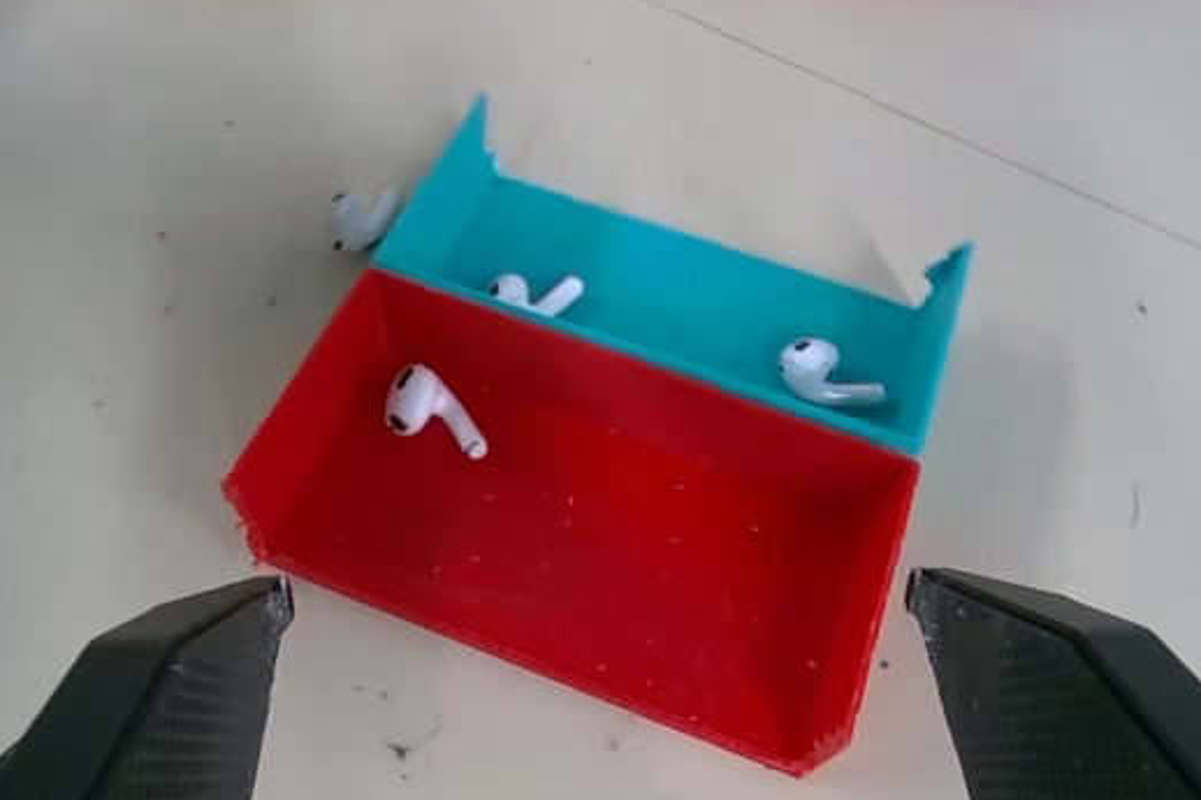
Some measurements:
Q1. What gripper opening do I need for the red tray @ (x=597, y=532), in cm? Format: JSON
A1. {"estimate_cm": 8.5}

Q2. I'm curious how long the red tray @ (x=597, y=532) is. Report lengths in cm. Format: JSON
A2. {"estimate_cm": 16.0}

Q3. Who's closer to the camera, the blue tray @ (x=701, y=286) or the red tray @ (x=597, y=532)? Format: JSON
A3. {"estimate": "red tray"}

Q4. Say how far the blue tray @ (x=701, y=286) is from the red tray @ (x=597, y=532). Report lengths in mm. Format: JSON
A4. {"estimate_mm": 97}

